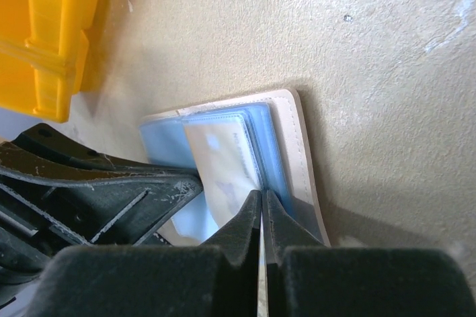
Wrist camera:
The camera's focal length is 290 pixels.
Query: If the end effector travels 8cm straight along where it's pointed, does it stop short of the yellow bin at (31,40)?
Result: yes
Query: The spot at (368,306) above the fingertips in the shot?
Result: no
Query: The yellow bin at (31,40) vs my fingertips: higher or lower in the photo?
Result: higher
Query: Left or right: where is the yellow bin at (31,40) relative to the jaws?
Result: left
